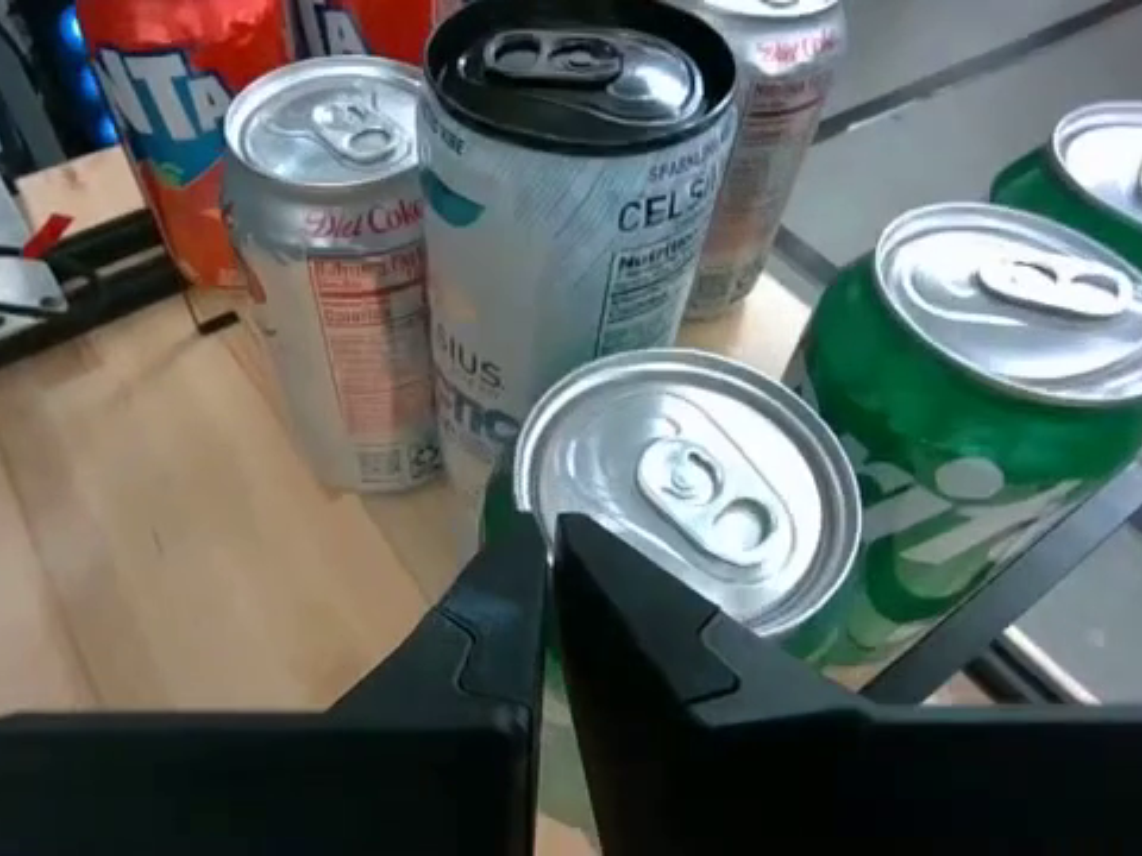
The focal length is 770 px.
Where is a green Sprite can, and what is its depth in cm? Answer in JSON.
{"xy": [995, 348], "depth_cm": 13.9}
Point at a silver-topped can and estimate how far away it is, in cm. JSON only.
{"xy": [322, 203], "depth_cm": 16.9}
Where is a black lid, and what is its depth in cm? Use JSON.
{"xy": [603, 82], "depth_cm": 12.8}
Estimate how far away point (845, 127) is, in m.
2.095
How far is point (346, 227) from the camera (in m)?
0.172
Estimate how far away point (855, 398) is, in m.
0.154
